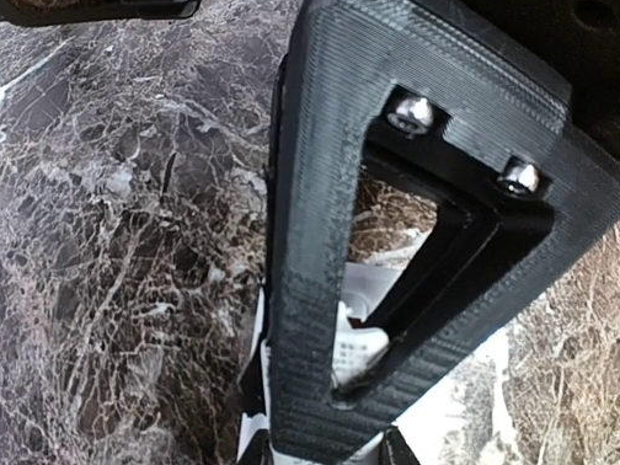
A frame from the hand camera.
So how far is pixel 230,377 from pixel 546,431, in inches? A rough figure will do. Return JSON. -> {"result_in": 4}
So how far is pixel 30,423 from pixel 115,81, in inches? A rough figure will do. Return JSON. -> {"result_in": 6}
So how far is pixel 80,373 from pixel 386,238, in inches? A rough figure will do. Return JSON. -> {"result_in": 4}
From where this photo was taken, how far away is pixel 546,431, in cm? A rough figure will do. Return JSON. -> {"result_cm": 12}
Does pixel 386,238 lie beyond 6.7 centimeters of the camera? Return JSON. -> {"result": true}
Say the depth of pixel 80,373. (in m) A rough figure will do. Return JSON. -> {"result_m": 0.12}
